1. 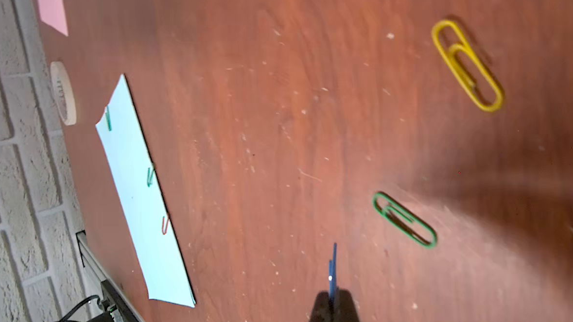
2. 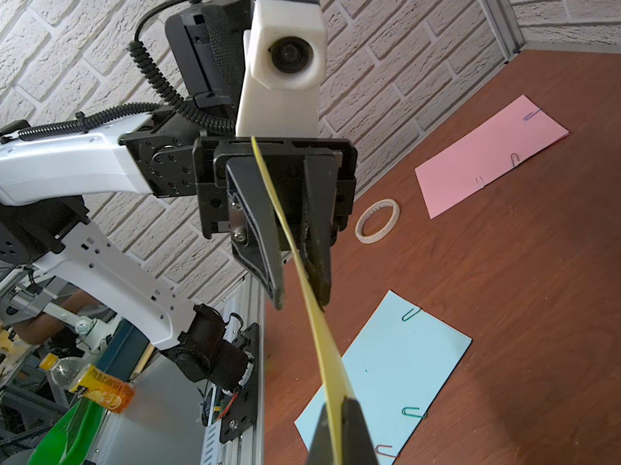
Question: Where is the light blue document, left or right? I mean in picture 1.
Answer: left

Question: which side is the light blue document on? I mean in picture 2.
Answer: right

